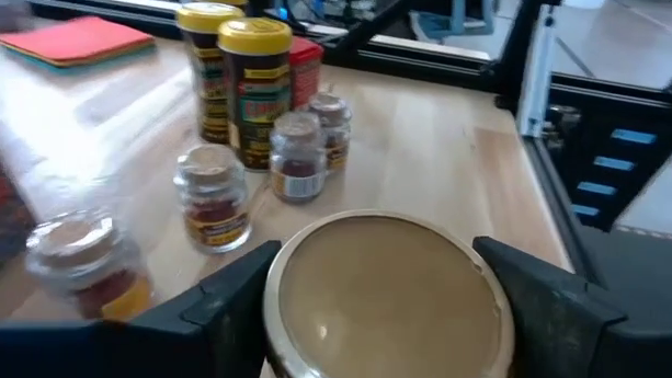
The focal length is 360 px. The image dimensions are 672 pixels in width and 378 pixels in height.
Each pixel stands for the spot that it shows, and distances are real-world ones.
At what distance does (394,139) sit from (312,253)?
28.1cm

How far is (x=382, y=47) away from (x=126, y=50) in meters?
0.34

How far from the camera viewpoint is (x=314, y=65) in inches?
12.21

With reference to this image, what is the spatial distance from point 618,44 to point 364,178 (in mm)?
4046

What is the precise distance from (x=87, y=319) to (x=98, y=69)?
0.36 m

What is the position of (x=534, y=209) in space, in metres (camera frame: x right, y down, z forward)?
(0.165, 0.017, 0.290)

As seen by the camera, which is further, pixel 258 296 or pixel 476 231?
pixel 476 231

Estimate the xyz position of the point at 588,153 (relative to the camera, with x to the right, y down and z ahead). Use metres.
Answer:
(0.345, -0.048, 0.475)

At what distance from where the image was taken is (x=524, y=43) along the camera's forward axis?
420 mm

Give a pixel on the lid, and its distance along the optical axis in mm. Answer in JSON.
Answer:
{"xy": [386, 281], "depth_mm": 91}

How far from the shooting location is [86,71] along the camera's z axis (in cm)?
41.2

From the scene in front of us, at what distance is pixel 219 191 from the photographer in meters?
0.20

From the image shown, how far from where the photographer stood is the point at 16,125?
316mm

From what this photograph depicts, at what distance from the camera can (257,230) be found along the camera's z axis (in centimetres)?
24.5

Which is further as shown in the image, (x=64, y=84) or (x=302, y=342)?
(x=64, y=84)

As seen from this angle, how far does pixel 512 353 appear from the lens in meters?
0.07

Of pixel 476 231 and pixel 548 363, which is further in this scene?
pixel 476 231

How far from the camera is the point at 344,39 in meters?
0.48
